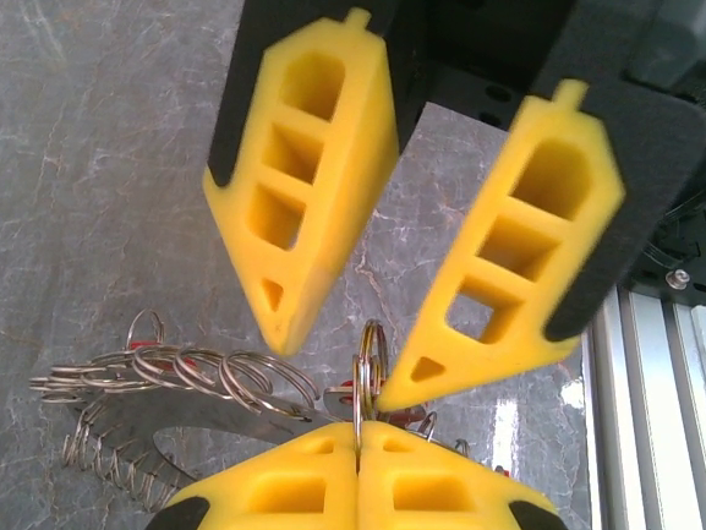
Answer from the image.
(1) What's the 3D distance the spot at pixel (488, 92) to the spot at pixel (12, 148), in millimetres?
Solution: 331
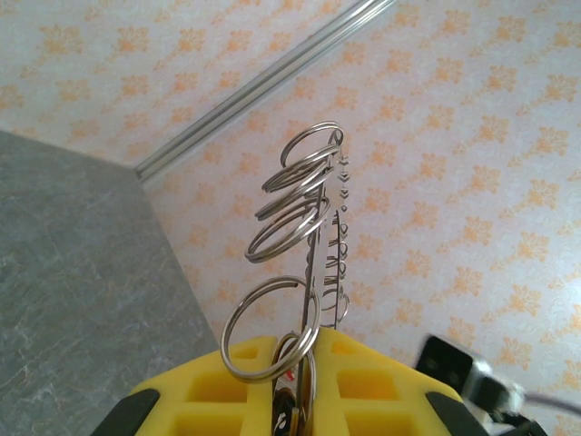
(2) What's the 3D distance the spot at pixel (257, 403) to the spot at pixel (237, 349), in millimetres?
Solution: 22
